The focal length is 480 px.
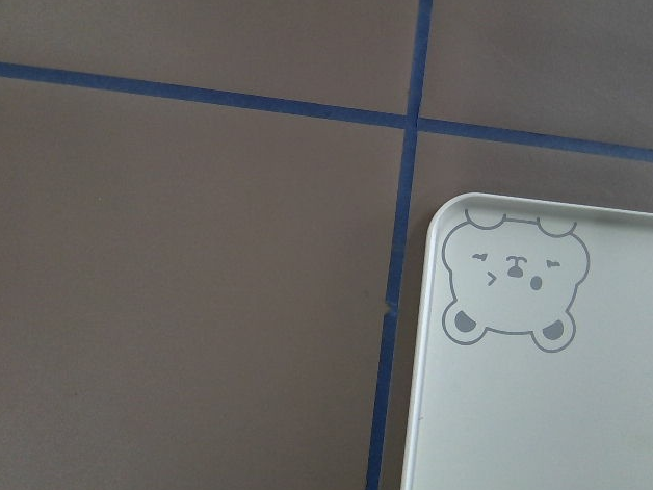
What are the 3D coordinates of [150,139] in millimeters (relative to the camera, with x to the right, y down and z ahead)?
(-124, -74, 340)

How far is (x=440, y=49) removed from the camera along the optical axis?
0.356m

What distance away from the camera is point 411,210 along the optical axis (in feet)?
1.161

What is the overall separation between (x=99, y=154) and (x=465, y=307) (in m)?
0.283

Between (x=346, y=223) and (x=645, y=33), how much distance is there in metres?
0.272

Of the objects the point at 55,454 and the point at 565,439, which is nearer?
the point at 55,454

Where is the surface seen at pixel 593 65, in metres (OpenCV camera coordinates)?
(0.201, -0.136, 0.364)

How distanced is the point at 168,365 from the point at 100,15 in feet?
0.820

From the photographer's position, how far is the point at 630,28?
0.366 meters

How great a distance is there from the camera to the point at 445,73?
0.356 m

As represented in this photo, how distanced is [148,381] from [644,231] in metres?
0.383

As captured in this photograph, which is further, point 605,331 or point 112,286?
point 605,331

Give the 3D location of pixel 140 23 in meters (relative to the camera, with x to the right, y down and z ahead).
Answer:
(-0.130, -0.155, 0.339)

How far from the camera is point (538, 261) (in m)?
0.359

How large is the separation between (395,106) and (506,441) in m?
0.260

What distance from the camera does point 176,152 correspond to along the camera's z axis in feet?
1.120

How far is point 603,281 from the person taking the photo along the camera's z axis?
1.192 ft

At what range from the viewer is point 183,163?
13.46 inches

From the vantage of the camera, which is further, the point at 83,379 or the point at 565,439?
the point at 565,439

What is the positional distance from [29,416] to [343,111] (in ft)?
1.008

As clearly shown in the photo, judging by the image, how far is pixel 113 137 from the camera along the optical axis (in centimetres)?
33.8
